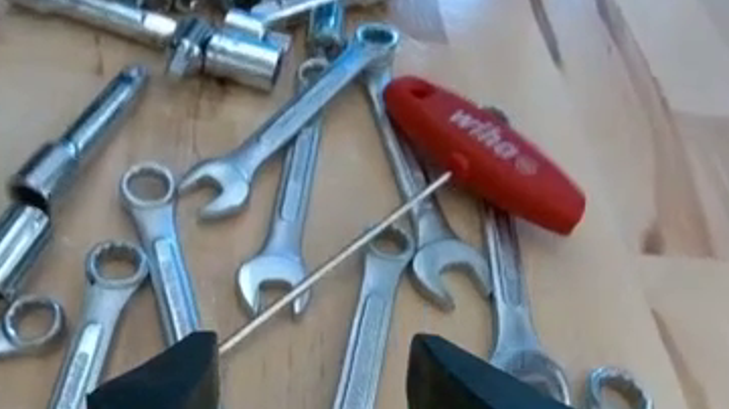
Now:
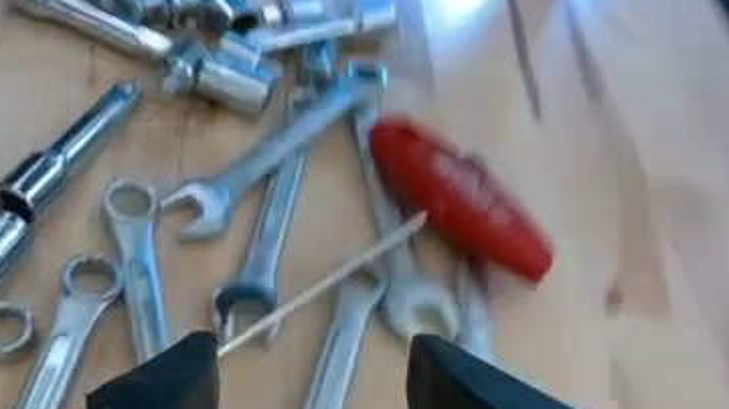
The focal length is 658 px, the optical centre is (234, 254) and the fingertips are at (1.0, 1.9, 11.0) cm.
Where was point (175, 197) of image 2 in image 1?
[192, 178]
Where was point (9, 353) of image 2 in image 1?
[40, 345]
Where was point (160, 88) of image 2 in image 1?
[168, 70]
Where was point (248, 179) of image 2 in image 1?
[264, 153]
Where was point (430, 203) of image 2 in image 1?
[451, 162]
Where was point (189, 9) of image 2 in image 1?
out of view
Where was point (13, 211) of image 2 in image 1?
[32, 205]
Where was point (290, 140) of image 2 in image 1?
[304, 110]
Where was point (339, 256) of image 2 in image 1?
[363, 222]
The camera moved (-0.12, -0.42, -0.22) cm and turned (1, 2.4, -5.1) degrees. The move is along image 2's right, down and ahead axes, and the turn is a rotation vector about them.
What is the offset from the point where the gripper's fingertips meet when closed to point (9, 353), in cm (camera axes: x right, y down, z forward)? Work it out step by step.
Same point in image 1: (40, 345)
Lens distortion: small
Without the rotation = (40, 345) rotated by (-1, -2.4, 5.1) degrees = (1, 339)
Shift in y = 339 − 353 = -14 px
Pixels from centre = 339 − 254 = 85 px
Depth = (focal length × move down − pixels from centre × move ahead) ÷ shift = (658 × (-0.42) − 85 × (-0.22)) ÷ (-14) = (-276.36 − (-18.7)) ÷ (-14) = -257.66 ÷ (-14) = 18.4 cm
Right of the camera = (x − centre x) × depth ÷ focal length = (9 − 234) × 18.4 ÷ 658 = -6.3 cm
Down from the camera = (y − centre y) × depth ÷ focal length = (353 − 254) × 18.4 ÷ 658 = 2.8 cm
Offset = (right, down, depth) − fingertips = (-6.3, 2.8, 18.4) − (1.0, 1.9, 11.0) = (-7.3, 0.9, 7.4) cm
Would closing now pinch that exact spot? no
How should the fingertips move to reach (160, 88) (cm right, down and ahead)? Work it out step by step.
Same point in image 1: (168, 70)
Lens distortion: small
Without the rotation = (168, 70) rotated by (-1, -2.4, 5.1) degrees = (157, 75)
Shift in y = 75 − 88 = -13 px
Pixels from centre = 75 − 254 = -179 px
Depth = (focal length × move down − pixels from centre × move ahead) ÷ shift = (658 × (-0.42) − (-179) × (-0.22)) ÷ (-13) = (-276.36 − 39.38) ÷ (-13) = -315.74 ÷ (-13) = 24.3 cm
Right of the camera = (x − centre x) × depth ÷ focal length = (160 − 234) × 24.3 ÷ 658 = -2.7 cm
Down from the camera = (y − centre y) × depth ÷ focal length = (88 − 254) × 24.3 ÷ 658 = -6.1 cm
Offset = (right, down, depth) − fingertips = (-2.7, -6.1, 24.3) − (1.0, 1.9, 11.0) = (-3.7, -8.0, 13.3) cm
Would closing now pinch that exact spot? no
